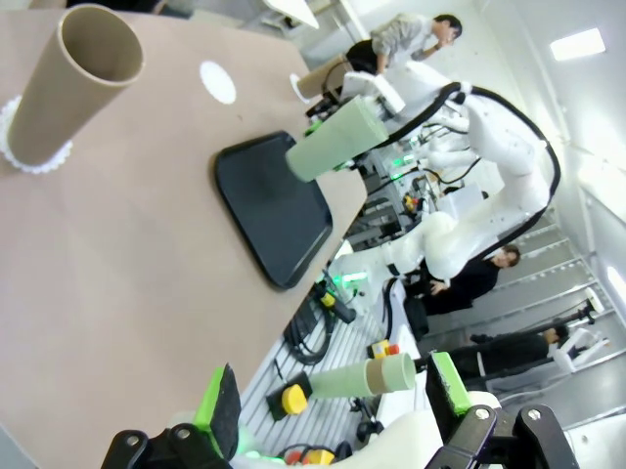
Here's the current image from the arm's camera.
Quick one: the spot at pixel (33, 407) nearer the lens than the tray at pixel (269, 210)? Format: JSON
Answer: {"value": true}
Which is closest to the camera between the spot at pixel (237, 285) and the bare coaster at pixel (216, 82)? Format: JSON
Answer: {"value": "spot at pixel (237, 285)"}
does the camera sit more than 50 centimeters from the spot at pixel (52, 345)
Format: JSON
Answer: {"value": false}
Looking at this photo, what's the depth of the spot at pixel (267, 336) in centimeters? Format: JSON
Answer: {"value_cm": 53.2}
